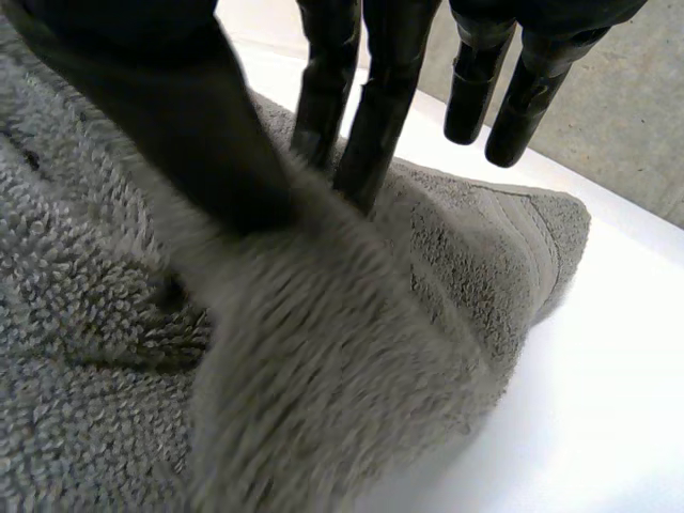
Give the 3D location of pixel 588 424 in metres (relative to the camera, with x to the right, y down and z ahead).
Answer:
(0.139, 0.096, 0.232)

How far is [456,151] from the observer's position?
0.51 metres

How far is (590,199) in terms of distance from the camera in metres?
0.49

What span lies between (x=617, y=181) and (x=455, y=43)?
1.183ft

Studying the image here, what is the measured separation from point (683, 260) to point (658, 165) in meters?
0.15

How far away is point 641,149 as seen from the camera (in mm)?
510

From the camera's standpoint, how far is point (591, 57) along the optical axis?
1.792 feet

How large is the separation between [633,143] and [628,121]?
29 millimetres

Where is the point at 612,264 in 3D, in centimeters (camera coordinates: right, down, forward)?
(23.9, 1.0, 36.4)

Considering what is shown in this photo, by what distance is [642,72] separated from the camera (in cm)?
50.3

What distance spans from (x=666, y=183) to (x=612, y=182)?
57 mm

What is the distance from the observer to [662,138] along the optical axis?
493 mm

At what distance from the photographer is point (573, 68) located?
1.854ft

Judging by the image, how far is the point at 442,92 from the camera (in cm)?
74.7

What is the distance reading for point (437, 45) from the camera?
0.75 m

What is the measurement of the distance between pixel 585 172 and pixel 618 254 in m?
0.23

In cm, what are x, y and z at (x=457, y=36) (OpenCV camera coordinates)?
(20.4, -36.9, 71.4)
